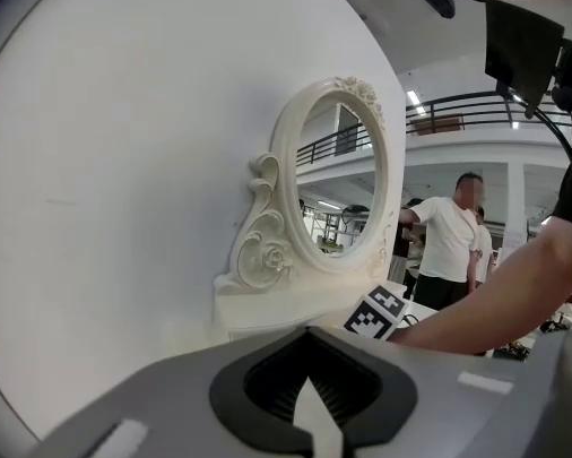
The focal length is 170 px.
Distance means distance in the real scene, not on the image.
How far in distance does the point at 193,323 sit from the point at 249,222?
0.906 ft

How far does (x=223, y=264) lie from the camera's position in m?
0.39

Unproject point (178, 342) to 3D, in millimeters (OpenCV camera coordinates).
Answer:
(-233, 228, 288)

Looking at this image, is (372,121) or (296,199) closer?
(296,199)

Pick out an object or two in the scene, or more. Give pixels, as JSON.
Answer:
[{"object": "ornate cream oval mirror", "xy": [334, 183]}]

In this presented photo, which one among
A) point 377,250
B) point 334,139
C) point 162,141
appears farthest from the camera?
point 334,139

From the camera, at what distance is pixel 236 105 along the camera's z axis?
0.36m

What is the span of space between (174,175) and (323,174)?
3928 millimetres

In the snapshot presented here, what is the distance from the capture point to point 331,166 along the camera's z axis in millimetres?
3761

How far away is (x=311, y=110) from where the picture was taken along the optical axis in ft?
1.46

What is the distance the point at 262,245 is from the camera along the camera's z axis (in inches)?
15.27

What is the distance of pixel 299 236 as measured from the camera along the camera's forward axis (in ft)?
1.41

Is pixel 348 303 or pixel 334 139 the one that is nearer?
pixel 348 303

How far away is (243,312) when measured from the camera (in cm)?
30.4

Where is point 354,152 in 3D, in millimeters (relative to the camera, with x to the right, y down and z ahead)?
(1398, -1654, 3302)

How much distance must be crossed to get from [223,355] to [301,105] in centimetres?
51.1

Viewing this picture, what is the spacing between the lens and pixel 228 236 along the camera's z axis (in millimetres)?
389

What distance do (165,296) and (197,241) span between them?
141 millimetres
